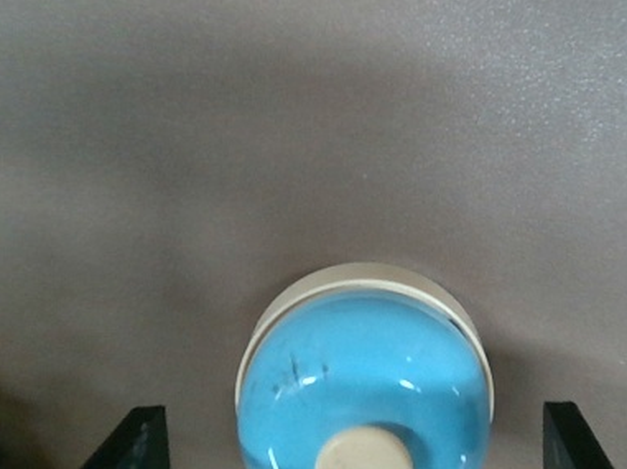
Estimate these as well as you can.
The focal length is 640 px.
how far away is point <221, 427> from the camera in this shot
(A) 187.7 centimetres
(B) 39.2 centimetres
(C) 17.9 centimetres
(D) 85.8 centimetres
(C)
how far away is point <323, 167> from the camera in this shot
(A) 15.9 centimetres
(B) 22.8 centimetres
(A)
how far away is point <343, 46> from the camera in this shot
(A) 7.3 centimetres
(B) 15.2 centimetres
(B)
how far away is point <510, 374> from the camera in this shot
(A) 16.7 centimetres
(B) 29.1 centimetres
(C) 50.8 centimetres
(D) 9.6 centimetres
(A)
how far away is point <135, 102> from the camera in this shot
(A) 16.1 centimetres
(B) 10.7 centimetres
(A)
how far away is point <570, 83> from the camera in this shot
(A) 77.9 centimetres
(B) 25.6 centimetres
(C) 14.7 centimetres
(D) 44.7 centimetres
(C)
